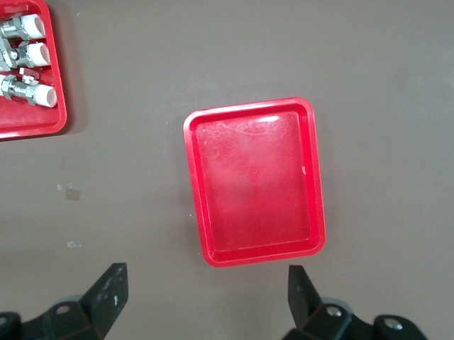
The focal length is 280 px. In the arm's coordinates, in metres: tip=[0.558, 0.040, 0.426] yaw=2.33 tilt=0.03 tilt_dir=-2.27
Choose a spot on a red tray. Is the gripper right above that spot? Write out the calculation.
Red tray: at (252, 154)
Going straight down, the gripper lands at: (222, 182)
Gap right in the image ≈ 0.065 m
Gap up in the image ≈ 0.060 m
Image right, in the arm's axes = (cos(yaw), sin(yaw)) = (cos(2.33), sin(2.33)) = (-0.688, 0.725)
Image up, in the arm's axes = (-sin(yaw), cos(yaw)) = (-0.725, -0.688)
Move = gap right × image right + gap up × image up = 0.065 × (-0.688, 0.725) + 0.060 × (-0.725, -0.688) = (-0.088, 0.006) m
Target = tip + move = (0.558, 0.040) + (-0.088, 0.006) = (0.470, 0.046) m
Length of the move = √((-0.088)² + 0.006²) = 0.088 m
Lined up (within 0.02 m)? 0.088 ≥ 0.02, so no
